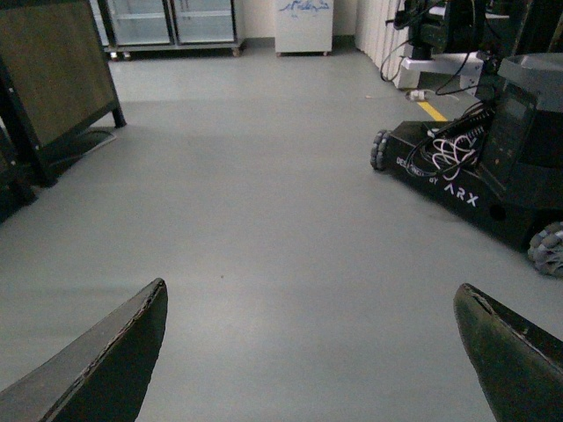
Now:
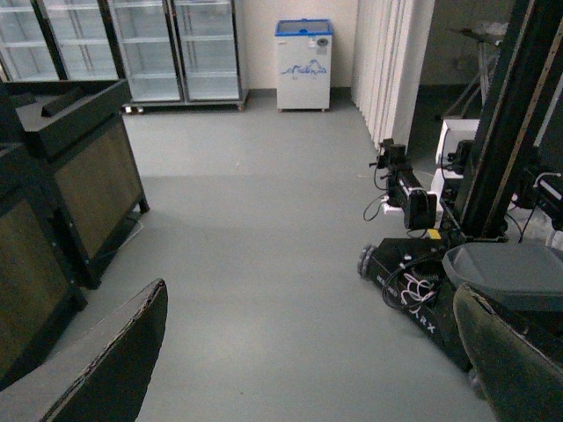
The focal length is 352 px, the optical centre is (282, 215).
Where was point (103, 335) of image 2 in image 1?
on the gripper
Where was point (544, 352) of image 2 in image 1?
on the gripper
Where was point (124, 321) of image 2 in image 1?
on the gripper
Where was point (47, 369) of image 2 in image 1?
on the gripper
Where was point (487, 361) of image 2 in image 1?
on the gripper
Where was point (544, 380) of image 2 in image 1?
on the gripper
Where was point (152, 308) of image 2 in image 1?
on the gripper
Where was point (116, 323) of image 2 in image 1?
on the gripper
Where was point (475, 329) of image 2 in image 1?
on the gripper
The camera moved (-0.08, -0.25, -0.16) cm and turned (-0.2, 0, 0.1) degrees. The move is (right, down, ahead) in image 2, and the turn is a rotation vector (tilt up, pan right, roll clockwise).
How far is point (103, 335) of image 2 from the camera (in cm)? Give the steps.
Match in image 1: it moves with the camera, so can't triangulate
Estimated depth ~ 7.5 cm
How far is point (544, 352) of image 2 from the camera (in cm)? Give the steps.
Match in image 1: it moves with the camera, so can't triangulate
Estimated depth ~ 7.2 cm
